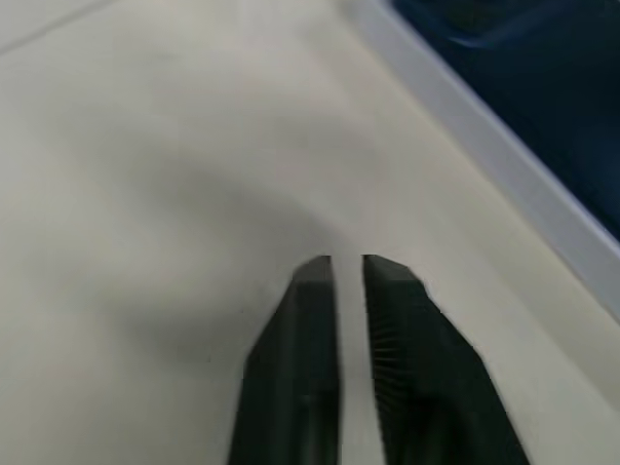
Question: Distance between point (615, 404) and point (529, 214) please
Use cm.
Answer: 6.2

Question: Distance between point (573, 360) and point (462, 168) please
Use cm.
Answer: 6.9

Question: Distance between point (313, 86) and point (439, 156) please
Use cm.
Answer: 5.1

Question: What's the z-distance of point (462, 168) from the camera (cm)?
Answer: 13.7

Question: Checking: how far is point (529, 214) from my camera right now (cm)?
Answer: 13.2

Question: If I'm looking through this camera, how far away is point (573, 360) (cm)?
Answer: 12.0

